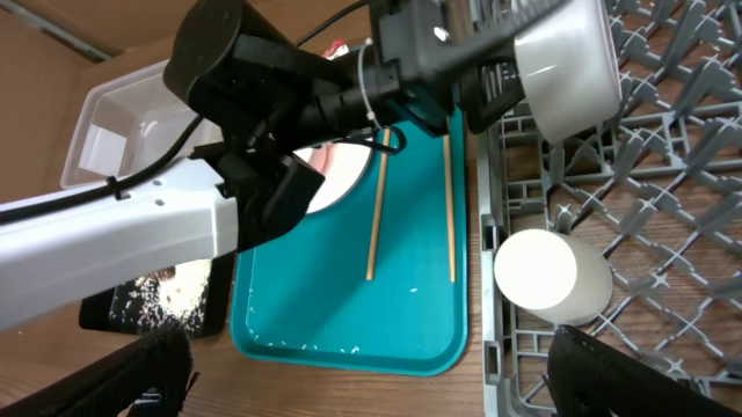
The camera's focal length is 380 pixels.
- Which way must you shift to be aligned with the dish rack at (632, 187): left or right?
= right
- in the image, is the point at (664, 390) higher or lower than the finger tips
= lower
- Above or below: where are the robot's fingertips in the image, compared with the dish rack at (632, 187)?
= below
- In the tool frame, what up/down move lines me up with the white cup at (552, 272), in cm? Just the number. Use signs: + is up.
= -7.7
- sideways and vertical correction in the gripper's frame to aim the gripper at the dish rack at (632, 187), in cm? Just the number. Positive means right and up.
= [23.5, -5.1]
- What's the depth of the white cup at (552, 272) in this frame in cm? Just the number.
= 25.6
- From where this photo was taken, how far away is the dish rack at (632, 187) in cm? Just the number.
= 33.4
